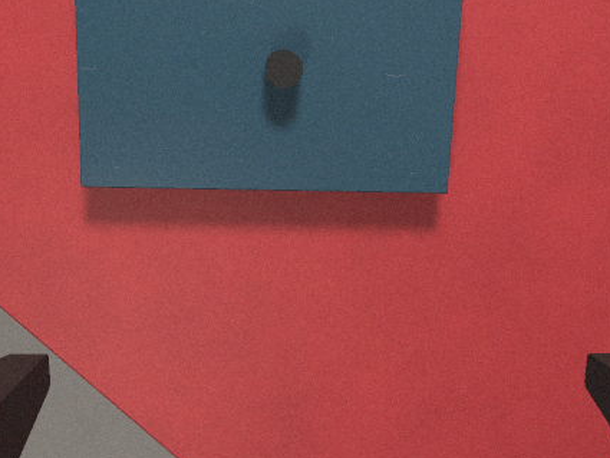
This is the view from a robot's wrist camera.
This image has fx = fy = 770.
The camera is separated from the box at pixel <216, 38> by 383 mm.
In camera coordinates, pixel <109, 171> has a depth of 397 mm.
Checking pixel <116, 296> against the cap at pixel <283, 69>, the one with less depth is the cap at pixel <283, 69>.
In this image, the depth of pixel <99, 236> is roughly 429 mm.
